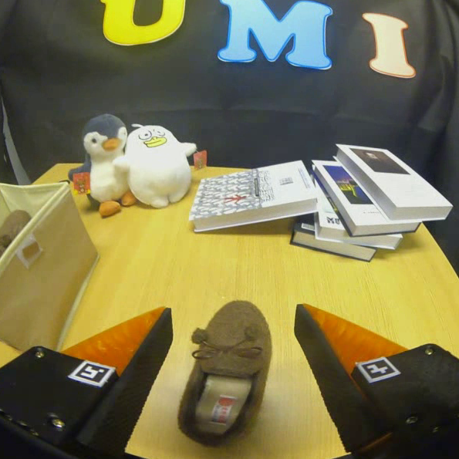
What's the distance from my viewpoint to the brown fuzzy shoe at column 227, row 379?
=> Relative to the camera, the brown fuzzy shoe at column 227, row 379 sits at a depth of 0.231 m.
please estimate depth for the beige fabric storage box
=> Seen from the camera, the beige fabric storage box lies at a depth of 0.212 m.
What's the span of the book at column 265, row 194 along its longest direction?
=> The real-world length of the book at column 265, row 194 comes to approximately 0.237 m.
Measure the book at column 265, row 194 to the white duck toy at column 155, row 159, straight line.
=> The 3D distance between the book at column 265, row 194 and the white duck toy at column 155, row 159 comes to 0.232 m.
